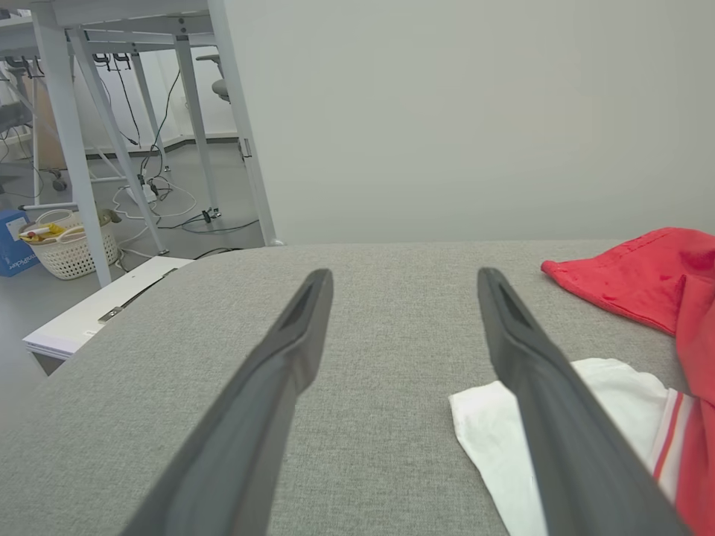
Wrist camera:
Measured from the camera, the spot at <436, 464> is 9 inches away.
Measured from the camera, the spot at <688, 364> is 9 inches away.
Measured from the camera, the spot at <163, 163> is 99 inches away.
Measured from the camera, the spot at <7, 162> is 92 inches away.
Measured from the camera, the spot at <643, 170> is 23 inches away.
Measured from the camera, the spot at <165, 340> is 14 inches away.
